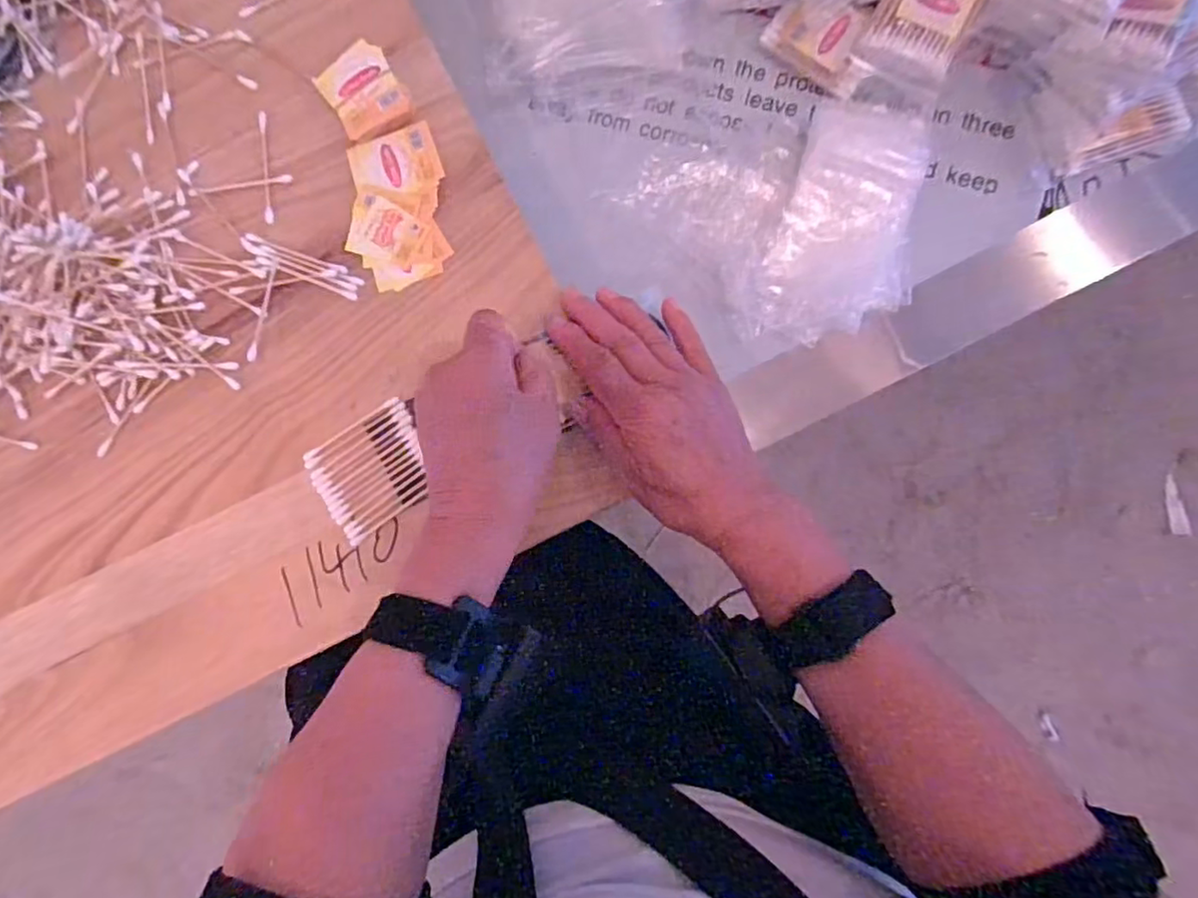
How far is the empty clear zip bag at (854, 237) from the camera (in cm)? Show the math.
Edges: (855, 103), (808, 344)
Physical size ≈ 15.7 cm
Apparent size = √((855 − 808)² + (344 − 103)²) = 246 px
Focal length ≈ 620 px
Depth = focal length × physical size ÷ apparent size = 620 × 15.7 ÷ 246 = 39.6 cm
